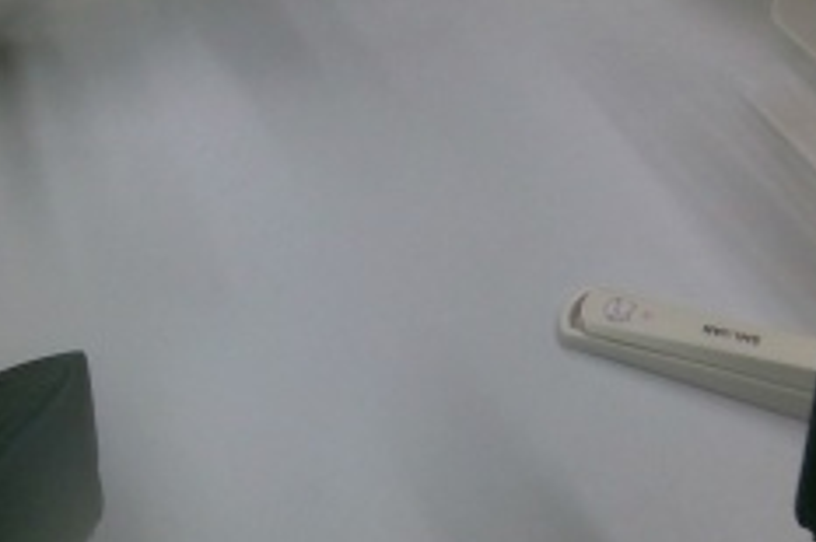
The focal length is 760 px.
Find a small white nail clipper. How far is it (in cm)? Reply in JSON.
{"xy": [716, 354], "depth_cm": 16.6}
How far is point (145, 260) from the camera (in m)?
0.223
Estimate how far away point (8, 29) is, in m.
0.308
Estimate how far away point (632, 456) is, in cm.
16.7
